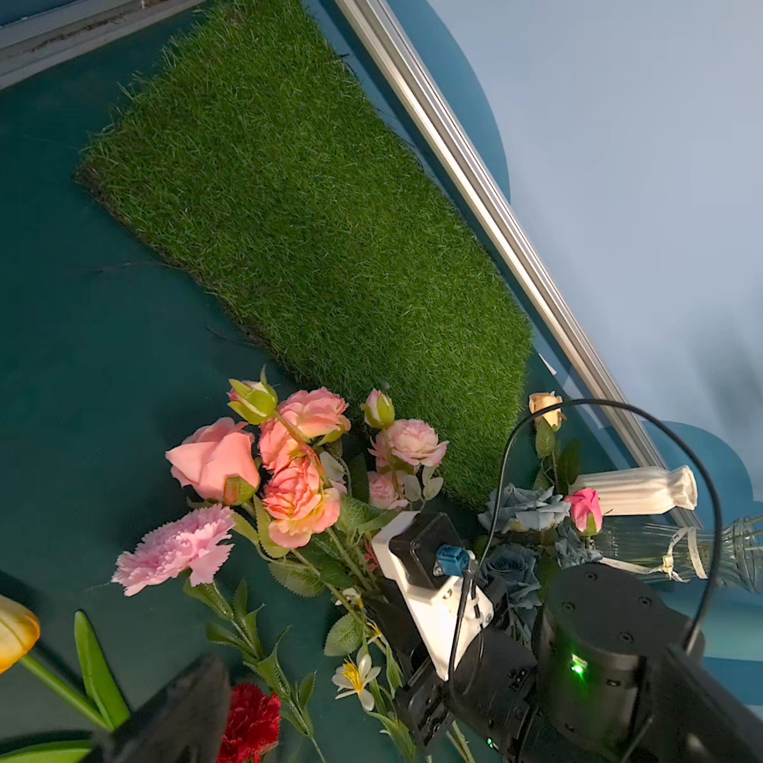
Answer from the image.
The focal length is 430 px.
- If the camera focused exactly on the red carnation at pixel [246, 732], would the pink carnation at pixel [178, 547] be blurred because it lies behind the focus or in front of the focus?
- behind the focus
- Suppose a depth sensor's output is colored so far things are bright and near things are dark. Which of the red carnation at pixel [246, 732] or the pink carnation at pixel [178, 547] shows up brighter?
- the pink carnation
